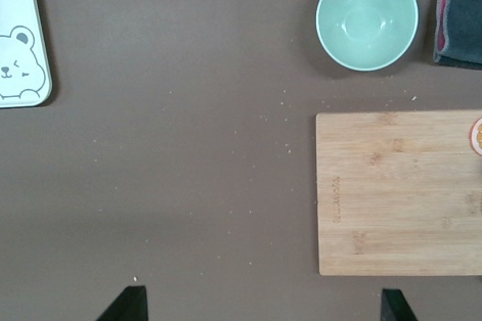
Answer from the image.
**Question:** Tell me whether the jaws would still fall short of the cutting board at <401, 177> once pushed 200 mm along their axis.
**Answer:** Yes

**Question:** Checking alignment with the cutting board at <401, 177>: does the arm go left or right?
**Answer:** Right

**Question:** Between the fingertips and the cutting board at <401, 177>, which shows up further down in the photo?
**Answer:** The fingertips

